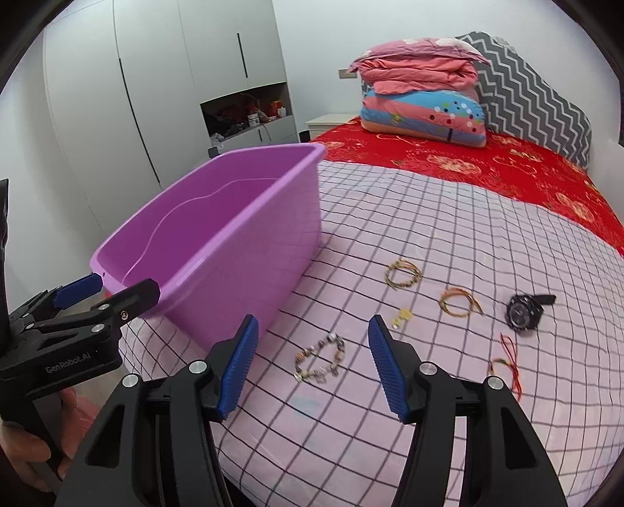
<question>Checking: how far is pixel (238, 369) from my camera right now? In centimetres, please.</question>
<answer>8.3 centimetres</answer>
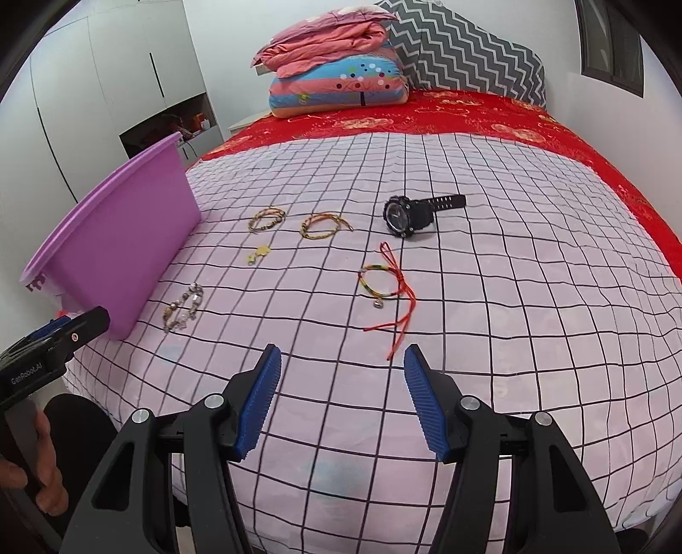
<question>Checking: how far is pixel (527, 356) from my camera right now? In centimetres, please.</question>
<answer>19.8 centimetres</answer>
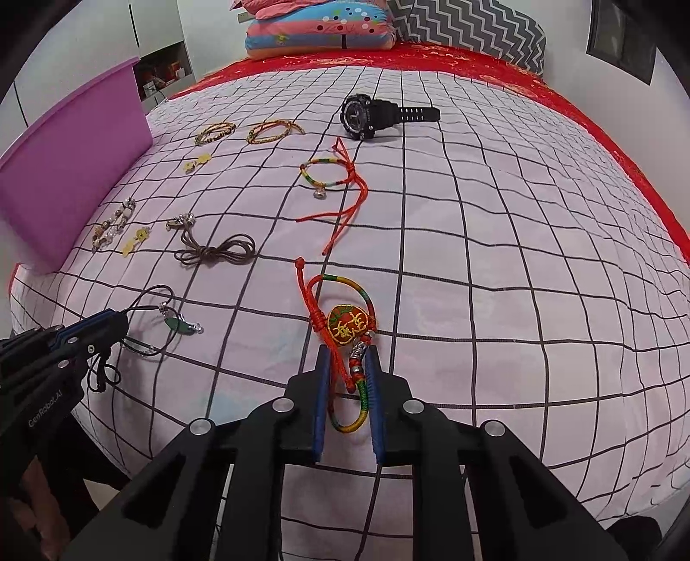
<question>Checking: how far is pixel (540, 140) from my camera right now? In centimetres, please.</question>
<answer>28.4 centimetres</answer>
